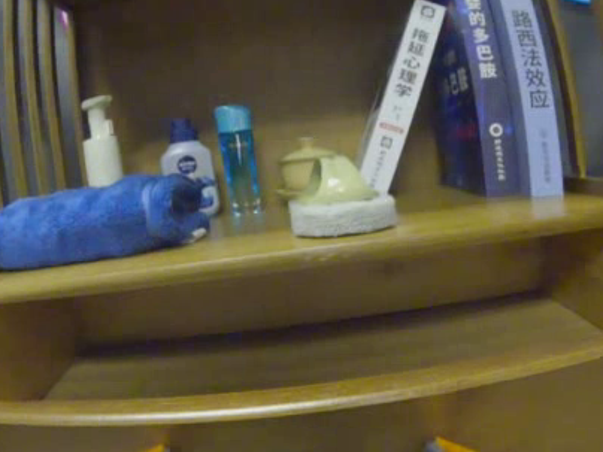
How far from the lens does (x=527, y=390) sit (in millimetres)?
143

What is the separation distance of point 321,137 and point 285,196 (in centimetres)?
13.6

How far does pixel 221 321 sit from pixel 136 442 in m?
0.327

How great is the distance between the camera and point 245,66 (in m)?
0.624

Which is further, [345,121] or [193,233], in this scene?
[345,121]

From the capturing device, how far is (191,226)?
410mm

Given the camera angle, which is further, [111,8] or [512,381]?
[111,8]

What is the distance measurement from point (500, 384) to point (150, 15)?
0.669m

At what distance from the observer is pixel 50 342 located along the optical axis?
0.393 m

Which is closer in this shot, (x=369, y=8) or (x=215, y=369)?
(x=215, y=369)

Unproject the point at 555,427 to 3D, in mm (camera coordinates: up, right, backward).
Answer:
(-81, 93, -146)

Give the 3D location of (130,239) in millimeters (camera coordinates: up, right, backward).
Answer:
(-10, -129, -353)

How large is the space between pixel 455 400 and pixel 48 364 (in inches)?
14.72

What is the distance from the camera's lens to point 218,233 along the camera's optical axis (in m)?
0.439

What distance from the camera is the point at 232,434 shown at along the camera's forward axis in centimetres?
14.0

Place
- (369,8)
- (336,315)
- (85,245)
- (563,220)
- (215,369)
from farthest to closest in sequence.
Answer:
(369,8) → (336,315) → (215,369) → (85,245) → (563,220)

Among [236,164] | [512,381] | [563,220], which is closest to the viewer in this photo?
[512,381]

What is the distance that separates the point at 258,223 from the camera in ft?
1.529

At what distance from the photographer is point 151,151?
635 millimetres

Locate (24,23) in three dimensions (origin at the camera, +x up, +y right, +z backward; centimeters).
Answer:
(27.6, -31.3, -45.1)

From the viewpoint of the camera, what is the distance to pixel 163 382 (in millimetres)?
372

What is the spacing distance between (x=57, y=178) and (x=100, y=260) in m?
0.216

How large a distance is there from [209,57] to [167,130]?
0.127 metres
